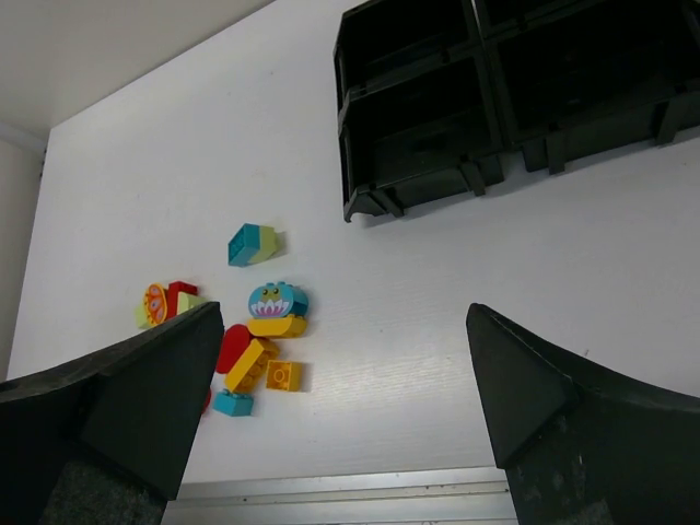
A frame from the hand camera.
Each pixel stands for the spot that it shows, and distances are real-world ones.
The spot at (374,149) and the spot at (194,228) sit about 292 millimeters from each other.
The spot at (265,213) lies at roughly 569 millimeters from the camera.
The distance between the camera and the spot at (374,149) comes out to 518 millimeters.
